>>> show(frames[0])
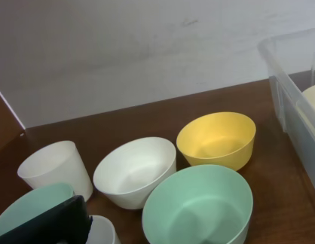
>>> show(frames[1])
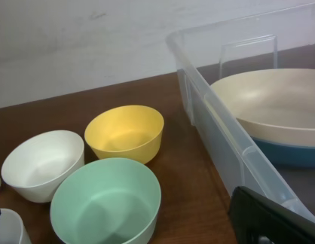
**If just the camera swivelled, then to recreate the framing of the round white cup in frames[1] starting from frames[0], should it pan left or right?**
right

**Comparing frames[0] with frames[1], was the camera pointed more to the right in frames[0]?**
no

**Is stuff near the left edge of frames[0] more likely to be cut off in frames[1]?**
yes

